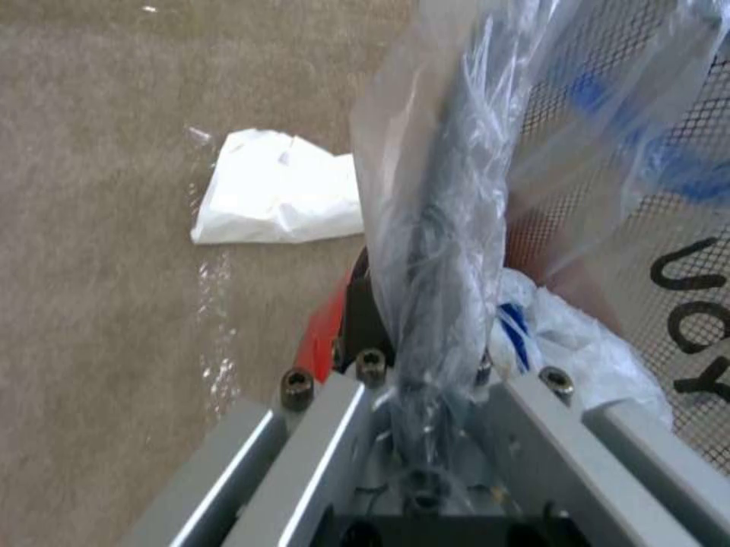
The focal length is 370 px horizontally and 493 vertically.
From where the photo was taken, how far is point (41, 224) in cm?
42.4

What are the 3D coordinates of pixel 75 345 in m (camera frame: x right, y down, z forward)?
(-0.316, 0.060, 0.409)

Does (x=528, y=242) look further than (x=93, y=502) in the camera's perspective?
No

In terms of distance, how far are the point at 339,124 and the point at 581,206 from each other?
1.369 feet

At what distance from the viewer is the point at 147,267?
0.447 meters

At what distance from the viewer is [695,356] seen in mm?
184

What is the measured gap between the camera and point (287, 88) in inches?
21.70

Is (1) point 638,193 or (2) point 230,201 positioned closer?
(1) point 638,193

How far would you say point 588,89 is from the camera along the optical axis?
16.1cm

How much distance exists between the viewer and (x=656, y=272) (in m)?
0.194

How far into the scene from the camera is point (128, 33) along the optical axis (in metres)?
0.499

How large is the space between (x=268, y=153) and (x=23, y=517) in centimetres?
38.0

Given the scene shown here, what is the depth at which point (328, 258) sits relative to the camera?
51.3cm

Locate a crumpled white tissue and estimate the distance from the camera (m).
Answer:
(277, 191), 0.462 m

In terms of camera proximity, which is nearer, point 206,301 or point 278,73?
point 206,301

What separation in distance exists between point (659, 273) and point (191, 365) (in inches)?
17.30

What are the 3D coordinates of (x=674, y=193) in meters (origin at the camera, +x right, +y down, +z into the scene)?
(0.149, -0.029, 0.176)
